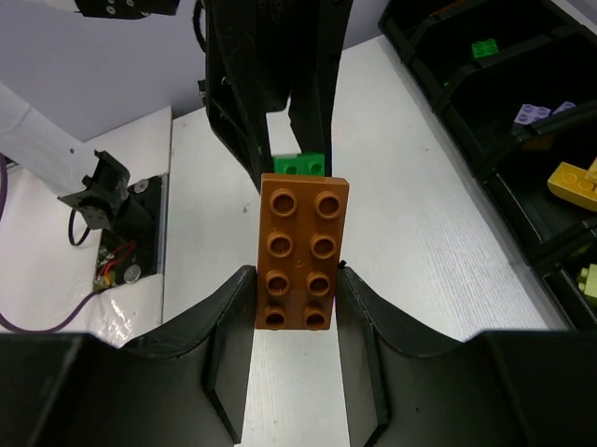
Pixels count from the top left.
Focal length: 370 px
1. Estimate the depth separation of the spot at pixel (198,175) relative to the spot at pixel (200,258).
93 mm.
